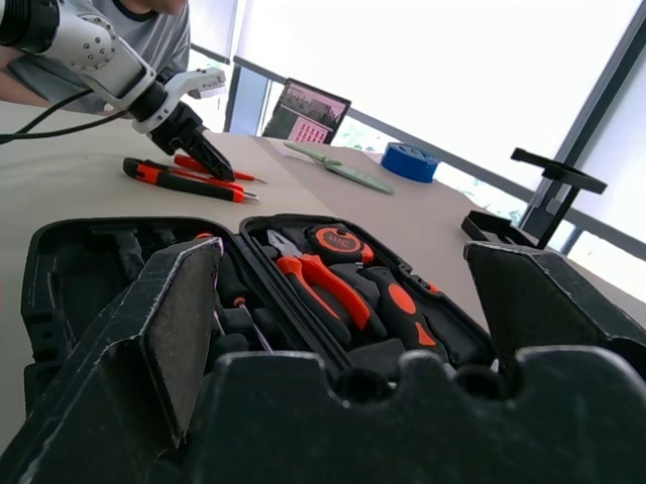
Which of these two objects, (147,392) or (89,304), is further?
(89,304)

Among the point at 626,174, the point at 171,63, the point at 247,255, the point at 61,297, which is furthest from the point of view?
the point at 171,63

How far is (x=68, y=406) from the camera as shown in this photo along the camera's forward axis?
52 millimetres

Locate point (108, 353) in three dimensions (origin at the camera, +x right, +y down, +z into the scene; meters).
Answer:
(-0.030, 0.016, 0.057)

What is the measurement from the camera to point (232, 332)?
244 millimetres

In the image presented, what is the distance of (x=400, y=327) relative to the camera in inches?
11.67

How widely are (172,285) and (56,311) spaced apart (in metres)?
0.190

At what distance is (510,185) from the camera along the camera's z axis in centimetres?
91.0

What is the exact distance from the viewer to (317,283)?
32.5 cm

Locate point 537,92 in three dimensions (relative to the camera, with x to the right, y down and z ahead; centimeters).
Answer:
(48.8, -32.6, 87.7)

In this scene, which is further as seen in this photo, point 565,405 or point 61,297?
point 61,297

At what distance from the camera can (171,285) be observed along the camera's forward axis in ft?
0.225

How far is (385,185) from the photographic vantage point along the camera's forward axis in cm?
72.7

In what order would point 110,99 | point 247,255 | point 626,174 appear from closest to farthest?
point 247,255, point 110,99, point 626,174

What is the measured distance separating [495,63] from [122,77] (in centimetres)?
85.4

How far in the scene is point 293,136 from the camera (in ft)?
4.060

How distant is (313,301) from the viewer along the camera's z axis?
0.283 m

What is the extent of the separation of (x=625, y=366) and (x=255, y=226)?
0.347m

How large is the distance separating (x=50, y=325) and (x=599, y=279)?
69.9 centimetres

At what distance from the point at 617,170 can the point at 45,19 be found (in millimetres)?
964

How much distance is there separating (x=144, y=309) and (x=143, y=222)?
282mm

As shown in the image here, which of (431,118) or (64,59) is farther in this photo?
(431,118)

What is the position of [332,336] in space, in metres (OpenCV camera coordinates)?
(0.010, 0.065, 0.267)
